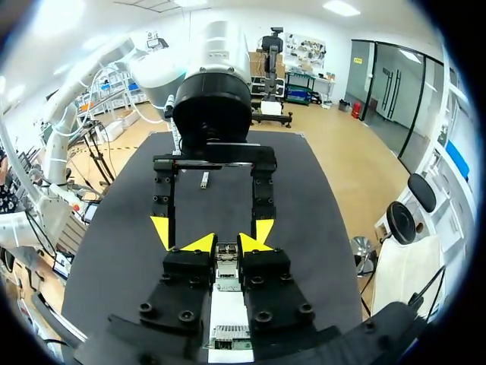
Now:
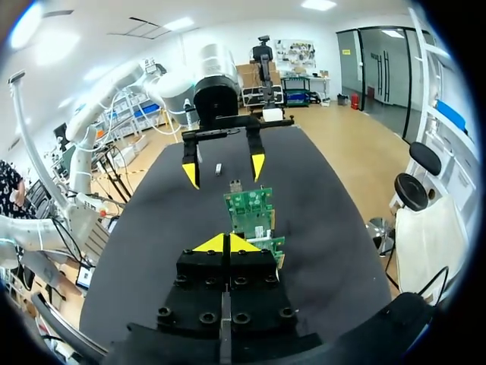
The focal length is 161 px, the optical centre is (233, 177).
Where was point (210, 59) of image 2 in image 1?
[216, 40]
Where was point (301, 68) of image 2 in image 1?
[308, 66]
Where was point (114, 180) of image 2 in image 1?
[96, 158]
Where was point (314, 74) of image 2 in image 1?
[320, 75]
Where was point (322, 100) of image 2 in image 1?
[323, 102]
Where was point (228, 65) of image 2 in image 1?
[239, 54]
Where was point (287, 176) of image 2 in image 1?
[285, 205]
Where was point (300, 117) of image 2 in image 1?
[298, 115]
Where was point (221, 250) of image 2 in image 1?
on the gripper
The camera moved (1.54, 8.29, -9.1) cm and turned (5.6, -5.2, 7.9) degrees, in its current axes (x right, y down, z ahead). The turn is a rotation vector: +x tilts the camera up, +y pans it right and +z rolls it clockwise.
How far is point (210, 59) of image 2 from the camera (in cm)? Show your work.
In image 1: (216, 40)
Lens distortion: too large to triangulate
Estimated depth: about 27.2 cm
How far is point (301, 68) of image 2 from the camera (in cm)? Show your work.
In image 1: (308, 66)
Lens distortion: too large to triangulate
Estimated depth: about 301.7 cm
